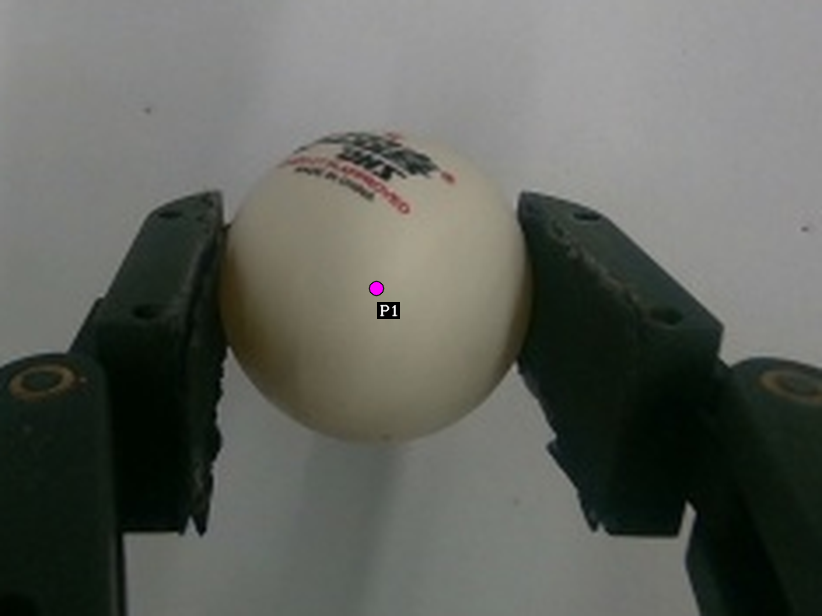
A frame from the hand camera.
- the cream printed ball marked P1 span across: 3.2 centimetres
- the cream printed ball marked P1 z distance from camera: 7.0 centimetres
